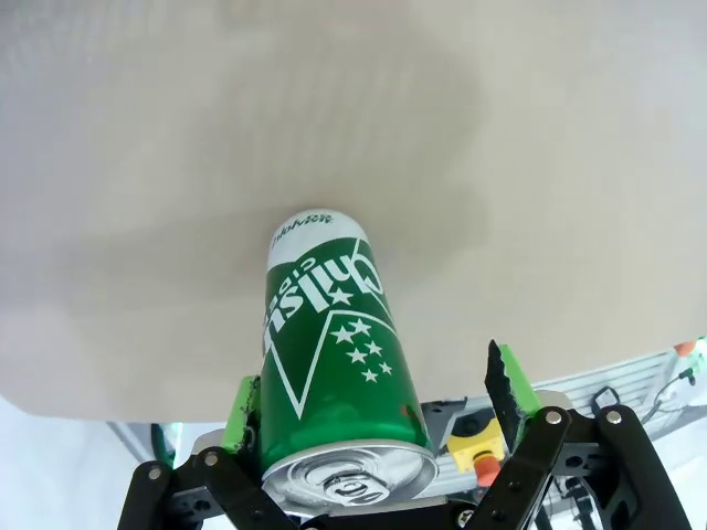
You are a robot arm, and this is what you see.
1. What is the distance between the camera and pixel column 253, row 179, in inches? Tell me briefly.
7.4 in.
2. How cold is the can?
I can't tell the can's temperature from a photo.
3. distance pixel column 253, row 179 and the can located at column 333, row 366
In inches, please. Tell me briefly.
Looks like 4.5 in.
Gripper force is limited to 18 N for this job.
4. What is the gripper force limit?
18 N
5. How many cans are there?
There is one can.
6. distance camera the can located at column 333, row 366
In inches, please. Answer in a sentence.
Its depth is about 4.5 in.
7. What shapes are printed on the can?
The can has white stars printed on it, along with white lines.
